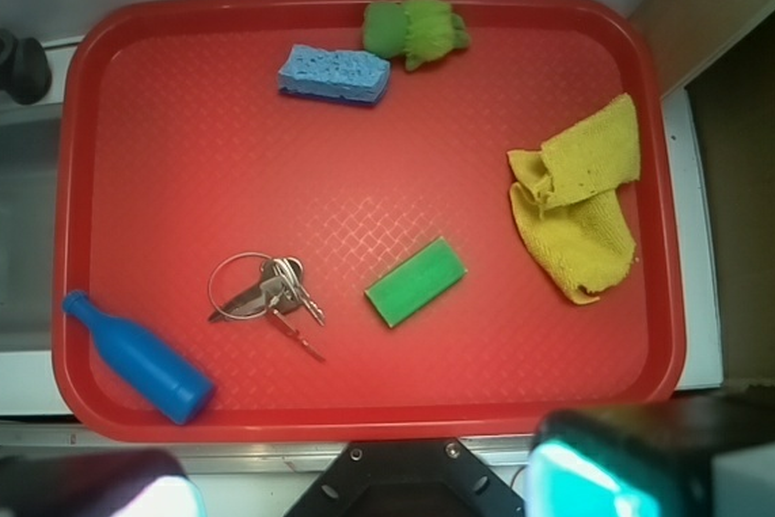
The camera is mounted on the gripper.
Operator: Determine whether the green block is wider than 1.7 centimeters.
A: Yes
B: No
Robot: A
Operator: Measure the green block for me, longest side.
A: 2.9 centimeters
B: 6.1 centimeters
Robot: B
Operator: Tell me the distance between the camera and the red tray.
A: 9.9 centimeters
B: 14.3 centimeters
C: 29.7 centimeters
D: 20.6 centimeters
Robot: C
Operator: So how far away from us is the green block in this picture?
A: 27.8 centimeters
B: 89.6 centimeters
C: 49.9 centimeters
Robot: A
